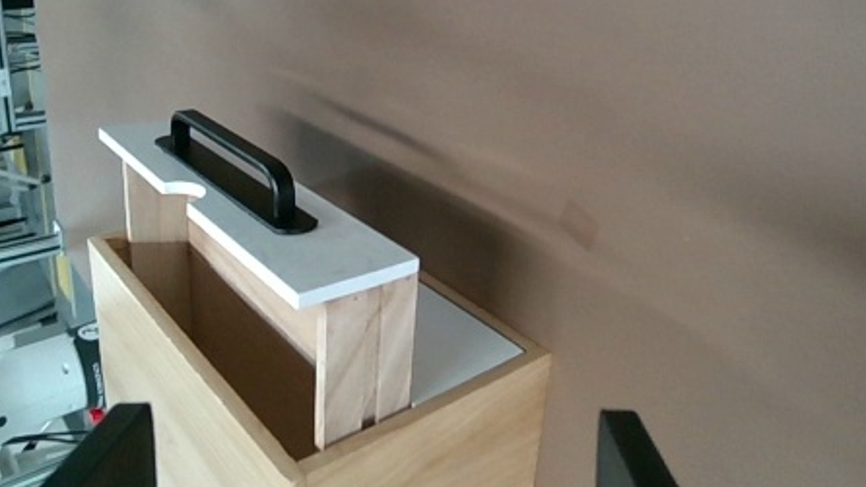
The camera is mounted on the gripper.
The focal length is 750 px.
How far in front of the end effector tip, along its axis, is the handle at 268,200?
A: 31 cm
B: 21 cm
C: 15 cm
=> A
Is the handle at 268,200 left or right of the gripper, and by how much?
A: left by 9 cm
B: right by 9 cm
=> A
